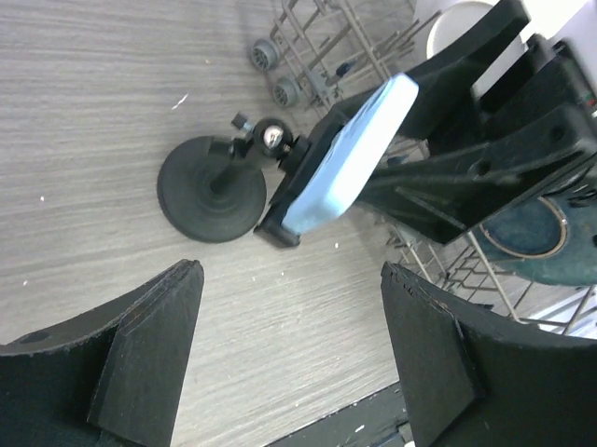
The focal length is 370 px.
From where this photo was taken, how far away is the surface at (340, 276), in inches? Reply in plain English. The z-distance from the camera to the surface at (340, 276) is 17.7 in.
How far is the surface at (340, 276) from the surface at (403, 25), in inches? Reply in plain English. The vector from the surface at (340, 276) to the surface at (403, 25) has a length of 15.3 in.
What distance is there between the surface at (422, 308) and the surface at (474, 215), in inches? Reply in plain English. The distance separating the surface at (422, 308) and the surface at (474, 215) is roughly 4.8 in.
